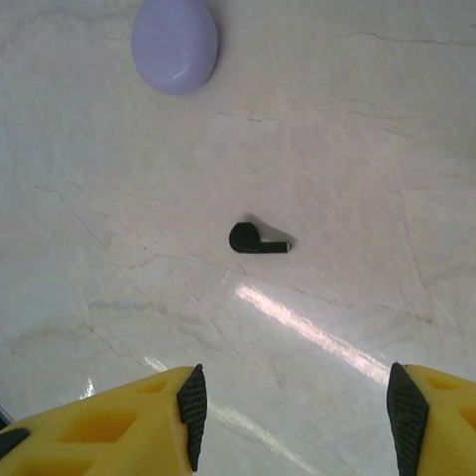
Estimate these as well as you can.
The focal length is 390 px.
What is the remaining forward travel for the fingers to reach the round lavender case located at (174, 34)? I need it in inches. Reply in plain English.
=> Along where the gripper points, the separation between its tips and the round lavender case located at (174, 34) is 5.6 inches.
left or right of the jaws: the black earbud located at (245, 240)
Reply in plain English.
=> To center on the black earbud located at (245, 240), the arm must translate left.
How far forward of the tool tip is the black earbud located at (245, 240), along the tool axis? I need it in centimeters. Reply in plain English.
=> The black earbud located at (245, 240) lies ahead of the gripper tips, along the gripper axis, by 10.9 centimeters.
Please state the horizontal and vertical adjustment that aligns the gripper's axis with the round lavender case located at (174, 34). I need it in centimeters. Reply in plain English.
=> Aligning the claw with the round lavender case located at (174, 34) in gripper coordinates takes 5.8 centimeters to the left and 7.9 centimeters up.
